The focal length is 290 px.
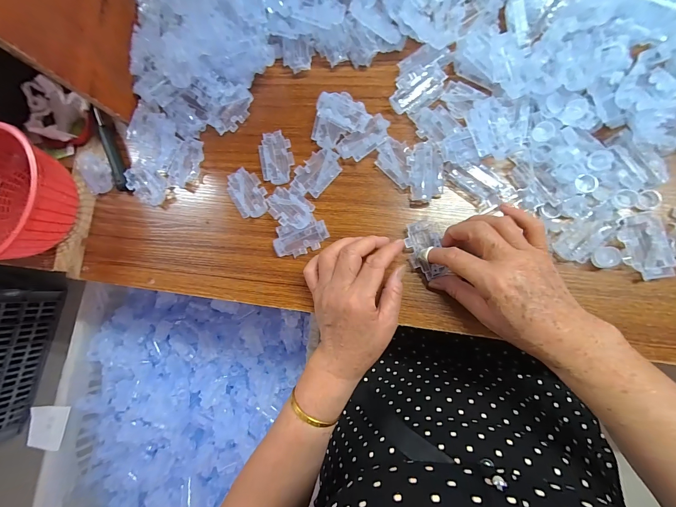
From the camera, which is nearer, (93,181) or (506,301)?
(506,301)

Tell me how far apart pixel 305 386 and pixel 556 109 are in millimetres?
413

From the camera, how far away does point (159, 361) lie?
732mm

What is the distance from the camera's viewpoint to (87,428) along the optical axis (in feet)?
2.54

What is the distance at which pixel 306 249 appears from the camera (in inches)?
14.33

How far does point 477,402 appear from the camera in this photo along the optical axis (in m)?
0.35

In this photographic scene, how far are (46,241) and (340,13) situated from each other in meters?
0.50

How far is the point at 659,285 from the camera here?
11.77 inches

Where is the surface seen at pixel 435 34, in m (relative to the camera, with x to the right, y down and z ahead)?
(0.117, -0.262, 0.347)

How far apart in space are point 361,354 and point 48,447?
89.7cm

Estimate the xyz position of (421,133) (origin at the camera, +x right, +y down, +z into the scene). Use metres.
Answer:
(0.103, -0.147, 0.355)

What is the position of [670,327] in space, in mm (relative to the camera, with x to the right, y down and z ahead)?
(336, 75, 293)

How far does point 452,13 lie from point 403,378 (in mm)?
480

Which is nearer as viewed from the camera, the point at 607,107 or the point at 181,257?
the point at 607,107

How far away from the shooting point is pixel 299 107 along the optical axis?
15.66 inches

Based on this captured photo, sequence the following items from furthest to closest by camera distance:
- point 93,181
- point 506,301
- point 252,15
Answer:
point 93,181 → point 252,15 → point 506,301

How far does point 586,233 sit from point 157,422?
879mm

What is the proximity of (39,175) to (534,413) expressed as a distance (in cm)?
66.7

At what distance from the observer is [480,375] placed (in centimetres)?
40.0

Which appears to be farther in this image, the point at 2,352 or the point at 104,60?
the point at 2,352

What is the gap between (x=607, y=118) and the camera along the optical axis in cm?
31.1

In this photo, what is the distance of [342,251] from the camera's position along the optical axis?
303mm

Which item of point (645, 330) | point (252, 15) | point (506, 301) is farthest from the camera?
point (252, 15)
